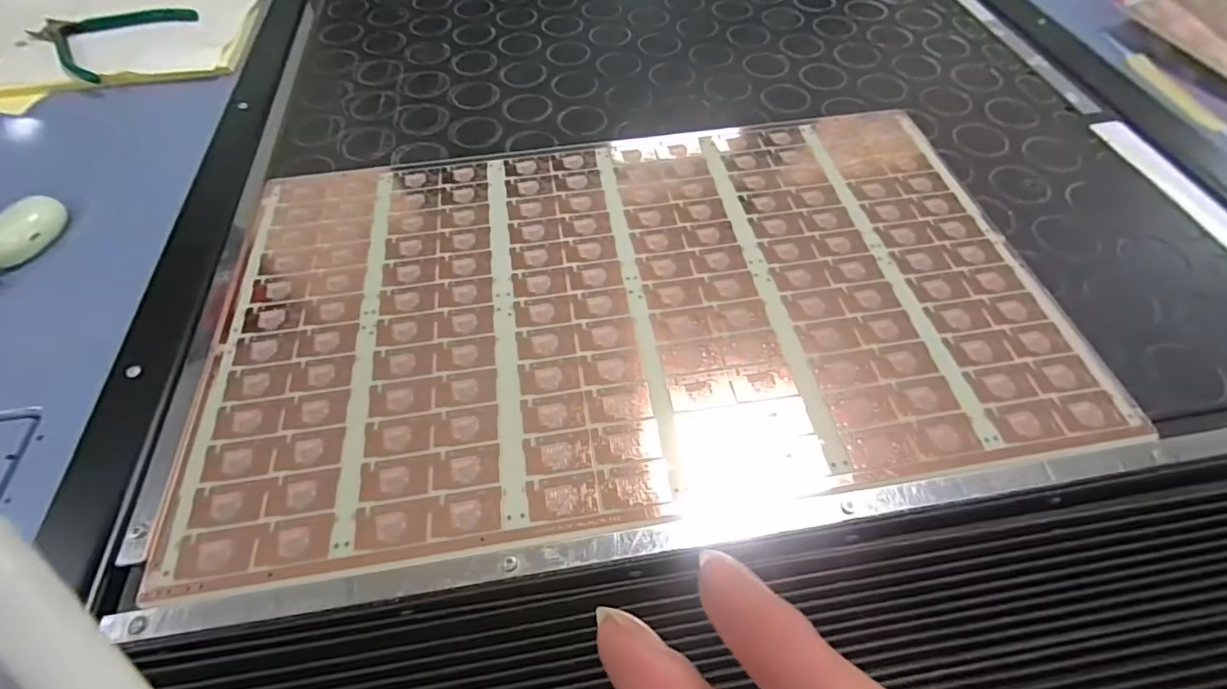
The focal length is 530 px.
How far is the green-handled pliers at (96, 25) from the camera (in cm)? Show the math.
Edges: (26, 34), (198, 18)
True span parallel to the image plane ≈ 16.9 cm
Span in pixels = √((198 - 26)² + (34 - 18)²) = 173 px
Depth = focal length × true span / span in pixels = 530 × 16.9 / 173 = 51.8 cm
